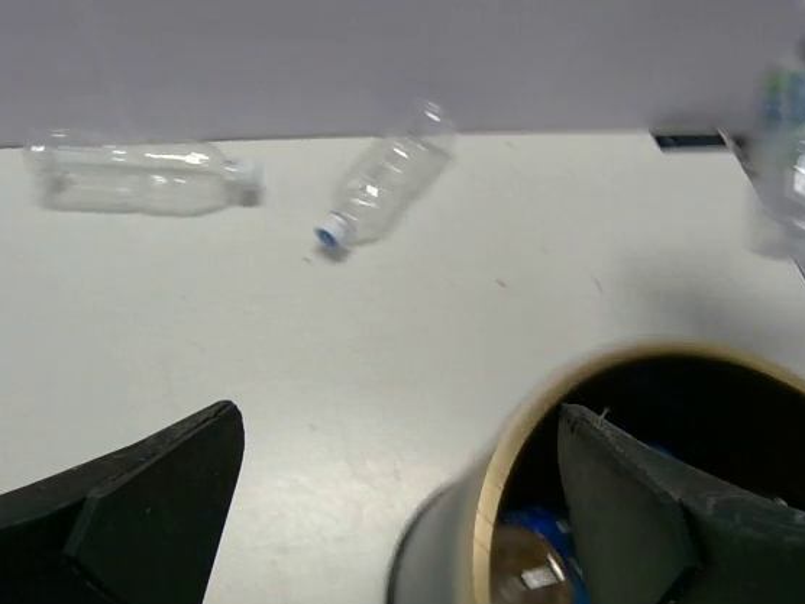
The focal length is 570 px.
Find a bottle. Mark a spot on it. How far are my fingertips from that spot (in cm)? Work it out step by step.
Where the fingertips would meet: pixel (397, 417), depth ≈ 14.9 cm
Bottle: pixel (183, 180), depth ≈ 59.7 cm
Forward = object depth − fingertip depth = 59.7 − 14.9 = 44.8 cm
Right of the fingertips ≈ -24.2 cm
Down from the fingertips ≈ -19.9 cm
Straight-line distance = √(forward² + right² + down²) = √(44.8² + (-24.2)² + (-19.9)²) = 54.7 cm
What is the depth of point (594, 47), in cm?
62.0
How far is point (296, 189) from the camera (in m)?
0.623
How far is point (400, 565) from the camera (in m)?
0.462
